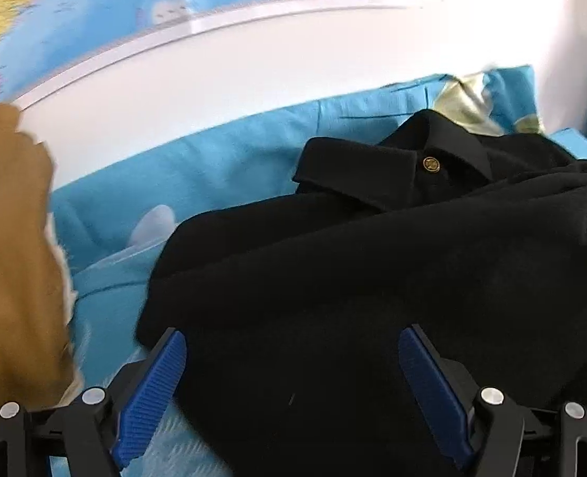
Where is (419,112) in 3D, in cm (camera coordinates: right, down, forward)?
(12.0, -11.9, 27.5)

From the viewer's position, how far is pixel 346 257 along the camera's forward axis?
0.14m

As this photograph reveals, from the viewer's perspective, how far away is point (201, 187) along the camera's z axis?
0.27 metres

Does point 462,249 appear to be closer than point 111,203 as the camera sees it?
Yes

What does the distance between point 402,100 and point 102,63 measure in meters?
0.28

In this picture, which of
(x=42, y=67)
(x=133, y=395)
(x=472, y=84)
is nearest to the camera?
(x=133, y=395)

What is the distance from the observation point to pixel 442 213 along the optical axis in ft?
0.49

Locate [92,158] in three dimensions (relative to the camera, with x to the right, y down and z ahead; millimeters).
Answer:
(-179, -72, 243)

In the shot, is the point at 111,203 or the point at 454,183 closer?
the point at 454,183

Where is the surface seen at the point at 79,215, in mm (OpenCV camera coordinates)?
(-197, -22, 251)

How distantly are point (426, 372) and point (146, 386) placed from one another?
0.275 feet

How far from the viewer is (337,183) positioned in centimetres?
22.7

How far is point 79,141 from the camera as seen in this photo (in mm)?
228

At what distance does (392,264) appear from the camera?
0.14m

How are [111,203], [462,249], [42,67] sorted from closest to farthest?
[462,249], [42,67], [111,203]

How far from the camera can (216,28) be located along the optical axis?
210 mm

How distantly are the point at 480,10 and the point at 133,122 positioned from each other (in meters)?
0.40

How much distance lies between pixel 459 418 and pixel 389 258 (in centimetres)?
8.6

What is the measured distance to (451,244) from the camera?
0.14m

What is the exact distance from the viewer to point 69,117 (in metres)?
0.21

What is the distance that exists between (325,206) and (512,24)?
38.2cm

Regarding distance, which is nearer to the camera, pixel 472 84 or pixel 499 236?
pixel 499 236

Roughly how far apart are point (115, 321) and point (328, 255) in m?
0.14
